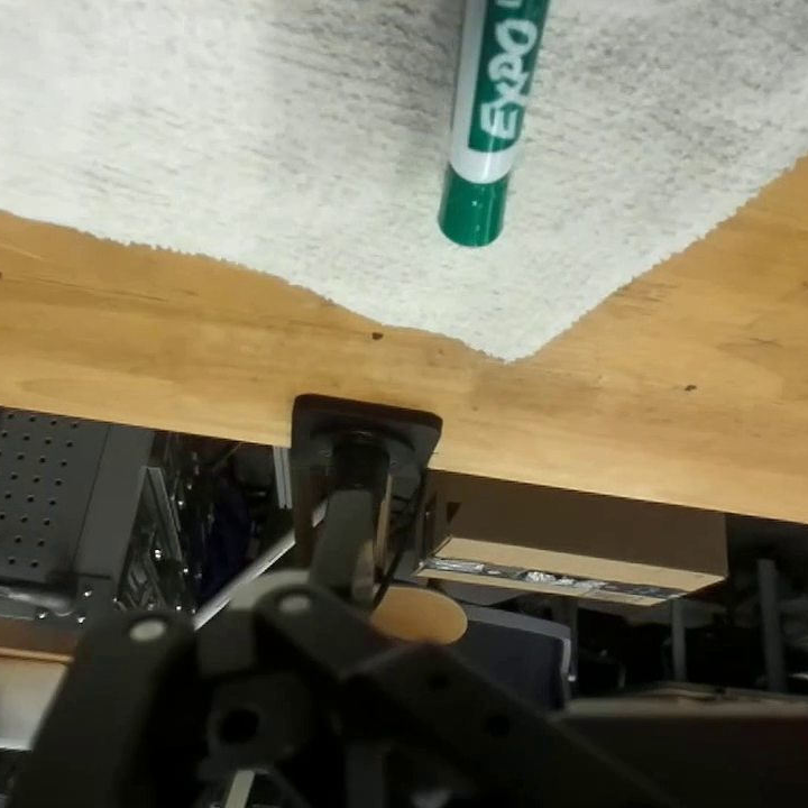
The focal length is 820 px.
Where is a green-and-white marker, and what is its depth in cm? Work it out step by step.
Pixel: (483, 119)
Endpoints: (453, 112), (522, 126)
Apparent size = sqrt((522 - 453)^2 + (126 - 112)^2) = 70 px
Real size: about 1.6 cm
Depth = focal length * real size / apparent size = 820 * 1.6 / 70 = 18.7 cm
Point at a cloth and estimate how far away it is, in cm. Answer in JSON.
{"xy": [213, 127], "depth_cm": 21.4}
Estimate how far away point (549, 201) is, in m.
0.228
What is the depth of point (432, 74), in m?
0.192
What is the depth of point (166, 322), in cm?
35.8
